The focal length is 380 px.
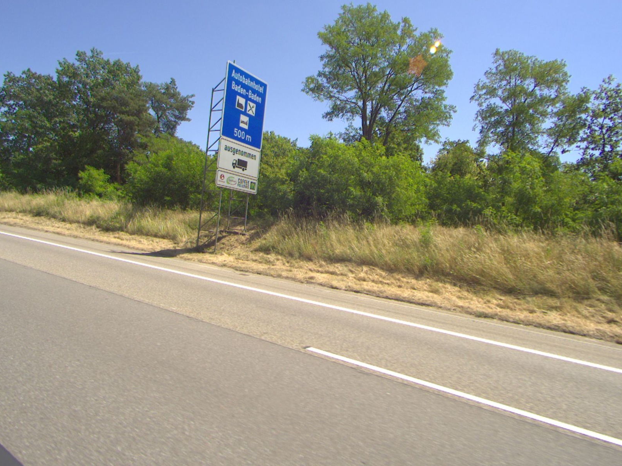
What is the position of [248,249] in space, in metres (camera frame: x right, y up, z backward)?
(-3.07, -0.80, -19.08)

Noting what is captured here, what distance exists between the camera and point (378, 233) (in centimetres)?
1685

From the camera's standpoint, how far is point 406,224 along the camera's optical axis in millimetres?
19249

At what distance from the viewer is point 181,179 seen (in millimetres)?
26118

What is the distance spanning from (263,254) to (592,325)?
12.7m

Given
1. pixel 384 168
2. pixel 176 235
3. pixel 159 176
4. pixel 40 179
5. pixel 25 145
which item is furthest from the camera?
pixel 25 145

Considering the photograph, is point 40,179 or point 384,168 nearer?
point 384,168

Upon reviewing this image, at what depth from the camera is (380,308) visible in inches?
422

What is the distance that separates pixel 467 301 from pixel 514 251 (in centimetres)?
305

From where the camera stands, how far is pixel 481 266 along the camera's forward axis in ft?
44.1

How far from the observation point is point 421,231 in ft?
50.4

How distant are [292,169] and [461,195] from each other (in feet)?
28.6

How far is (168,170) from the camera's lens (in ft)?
87.6

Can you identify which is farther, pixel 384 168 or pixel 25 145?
pixel 25 145

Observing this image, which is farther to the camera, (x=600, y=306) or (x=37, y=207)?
(x=37, y=207)

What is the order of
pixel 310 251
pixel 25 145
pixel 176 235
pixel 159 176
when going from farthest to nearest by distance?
pixel 25 145 > pixel 159 176 > pixel 176 235 > pixel 310 251

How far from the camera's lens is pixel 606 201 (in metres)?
14.0

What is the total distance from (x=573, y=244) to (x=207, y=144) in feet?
55.1

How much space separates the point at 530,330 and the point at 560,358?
2.97 metres

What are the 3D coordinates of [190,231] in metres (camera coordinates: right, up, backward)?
(-7.02, 0.10, -22.42)

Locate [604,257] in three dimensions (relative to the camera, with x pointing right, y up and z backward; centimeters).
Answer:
(946, -76, -1225)

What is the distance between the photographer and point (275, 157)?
50455mm

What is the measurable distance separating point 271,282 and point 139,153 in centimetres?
3631
